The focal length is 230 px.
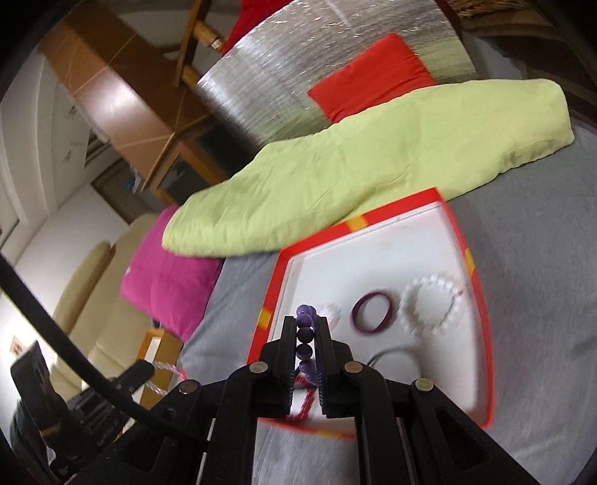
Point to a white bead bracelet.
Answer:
(433, 302)

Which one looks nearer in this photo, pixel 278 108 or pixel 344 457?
pixel 344 457

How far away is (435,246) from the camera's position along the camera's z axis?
0.741ft

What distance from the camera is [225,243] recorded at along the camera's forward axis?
0.430 m

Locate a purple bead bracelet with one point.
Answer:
(306, 336)

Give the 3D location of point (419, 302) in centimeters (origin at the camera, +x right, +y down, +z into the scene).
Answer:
(11.4, 3.8, 20.0)

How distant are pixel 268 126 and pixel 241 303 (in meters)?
0.781

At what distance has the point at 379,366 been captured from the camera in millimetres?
187

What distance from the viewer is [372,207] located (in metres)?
0.321

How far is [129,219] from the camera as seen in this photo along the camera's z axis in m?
3.560

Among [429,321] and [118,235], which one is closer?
[429,321]

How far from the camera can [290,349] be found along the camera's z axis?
95 mm

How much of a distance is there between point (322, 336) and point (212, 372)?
0.332m

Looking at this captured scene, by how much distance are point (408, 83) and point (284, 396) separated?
778mm

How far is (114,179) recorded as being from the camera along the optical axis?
327.3 cm

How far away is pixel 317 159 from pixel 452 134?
0.237 m

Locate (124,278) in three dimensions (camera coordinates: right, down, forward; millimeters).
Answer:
(-584, 51, 584)

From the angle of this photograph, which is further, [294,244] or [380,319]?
[294,244]

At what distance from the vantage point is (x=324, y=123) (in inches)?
31.08
